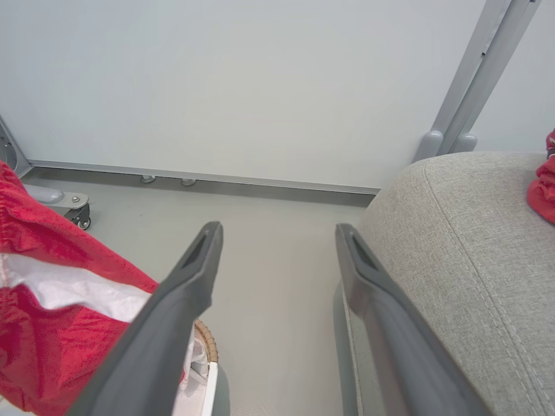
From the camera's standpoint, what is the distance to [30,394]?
7.13 inches

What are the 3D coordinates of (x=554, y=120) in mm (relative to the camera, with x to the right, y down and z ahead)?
(540, -170, 542)

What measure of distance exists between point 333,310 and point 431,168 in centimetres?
32.7

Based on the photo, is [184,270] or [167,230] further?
[167,230]

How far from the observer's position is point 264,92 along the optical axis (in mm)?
545

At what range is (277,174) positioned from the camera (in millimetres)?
678

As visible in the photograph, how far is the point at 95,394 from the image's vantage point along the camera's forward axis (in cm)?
5.2

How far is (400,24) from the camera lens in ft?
1.499

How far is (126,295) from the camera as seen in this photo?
22.0 centimetres

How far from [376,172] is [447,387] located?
0.643 m

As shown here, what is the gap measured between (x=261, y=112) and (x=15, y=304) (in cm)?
49.9

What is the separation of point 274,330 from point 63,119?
0.637 metres

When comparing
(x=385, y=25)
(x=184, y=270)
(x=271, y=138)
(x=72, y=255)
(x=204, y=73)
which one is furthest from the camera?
(x=271, y=138)

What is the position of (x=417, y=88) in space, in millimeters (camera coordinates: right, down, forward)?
(258, -221, 524)

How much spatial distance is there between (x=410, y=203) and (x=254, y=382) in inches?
14.09

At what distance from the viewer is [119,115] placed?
593 mm

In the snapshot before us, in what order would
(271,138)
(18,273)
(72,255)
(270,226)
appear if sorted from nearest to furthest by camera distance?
(18,273) < (72,255) < (271,138) < (270,226)

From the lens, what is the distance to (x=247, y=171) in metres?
0.676

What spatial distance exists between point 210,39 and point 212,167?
0.914 feet

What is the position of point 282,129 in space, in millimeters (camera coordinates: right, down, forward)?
(12, -165, 596)

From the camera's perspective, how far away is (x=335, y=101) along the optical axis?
21.66 inches

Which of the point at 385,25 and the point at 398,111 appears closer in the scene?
the point at 385,25

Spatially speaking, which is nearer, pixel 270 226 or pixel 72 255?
pixel 72 255
